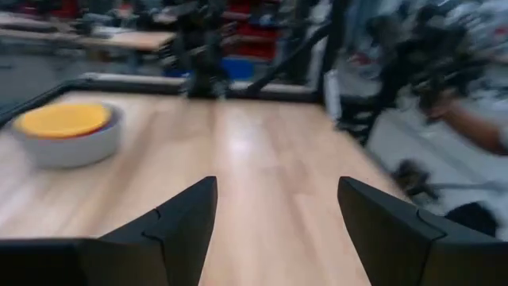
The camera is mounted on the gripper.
Input: How far should the hand move laterally to line up with the grey bowl at pixel x=73, y=152?
[a] 29.4 cm left
[b] 29.4 cm right
Output: a
Input: What's the approach-axis offset to the grey bowl at pixel x=73, y=152 from the fingertips?
[a] 17.3 cm
[b] 27.0 cm
Output: b
